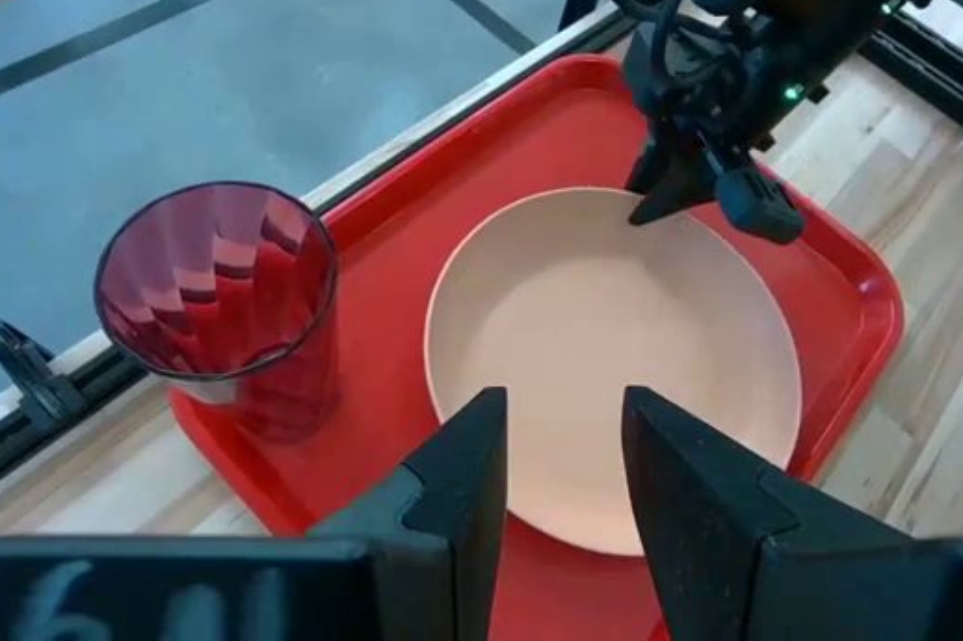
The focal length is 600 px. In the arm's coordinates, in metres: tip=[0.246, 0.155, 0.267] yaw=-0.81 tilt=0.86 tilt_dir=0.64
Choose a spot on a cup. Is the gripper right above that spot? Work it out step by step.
Cup: at (218, 261)
Going straight down, the gripper lands at: (467, 572)
Gap right in the image ≈ -0.132 m
Gap up in the image ≈ 0.121 m
Image right, in the arm's axes = (cos(yaw), sin(yaw)) = (cos(-0.81), sin(-0.81)) = (0.689, -0.724)
Image up, in the arm's axes = (-sin(yaw), cos(yaw)) = (0.724, 0.689)
Move = gap right × image right + gap up × image up = -0.132 × (0.689, -0.724) + 0.121 × (0.724, 0.689) = (-0.003, 0.179) m
Goal = tip + move = (0.246, 0.155) + (-0.003, 0.179) = (0.243, 0.334) m
Length of the move = √((-0.003)² + 0.179²) = 0.179 m
Lined up (within 0.02 m)? 0.179 ≥ 0.02, so no
